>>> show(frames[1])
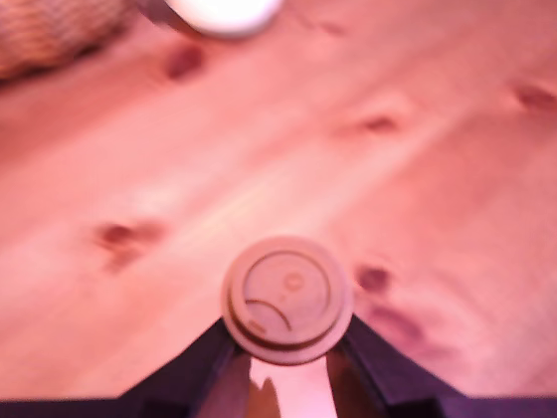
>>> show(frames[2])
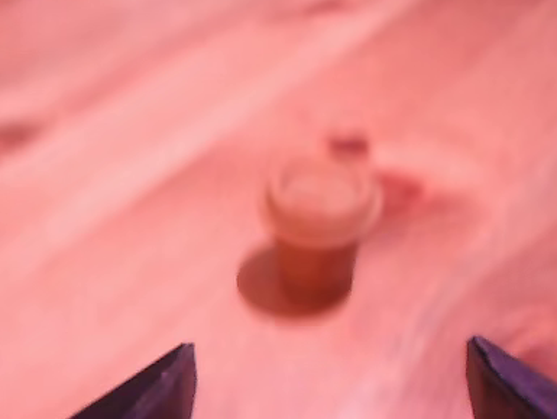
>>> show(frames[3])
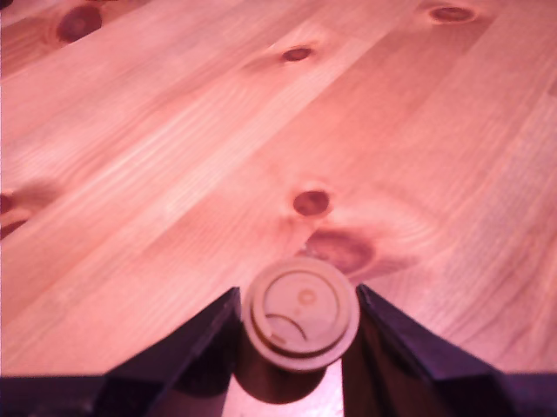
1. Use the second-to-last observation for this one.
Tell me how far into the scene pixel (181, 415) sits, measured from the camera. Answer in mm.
121
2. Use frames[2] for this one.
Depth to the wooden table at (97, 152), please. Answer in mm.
223
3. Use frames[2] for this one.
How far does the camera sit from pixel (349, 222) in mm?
157
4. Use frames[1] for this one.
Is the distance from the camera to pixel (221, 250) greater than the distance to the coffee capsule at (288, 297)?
Yes.
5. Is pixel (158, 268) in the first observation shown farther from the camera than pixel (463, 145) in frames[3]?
Yes.
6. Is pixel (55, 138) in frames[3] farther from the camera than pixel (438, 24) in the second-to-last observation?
No.
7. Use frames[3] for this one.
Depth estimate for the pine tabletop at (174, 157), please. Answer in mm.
181
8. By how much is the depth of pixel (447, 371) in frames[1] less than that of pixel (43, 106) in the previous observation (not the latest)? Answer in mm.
47
